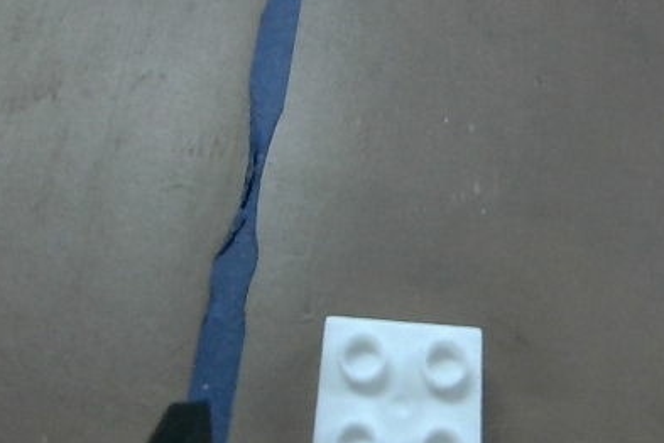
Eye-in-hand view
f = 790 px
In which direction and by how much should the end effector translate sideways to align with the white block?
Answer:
1.0 cm left
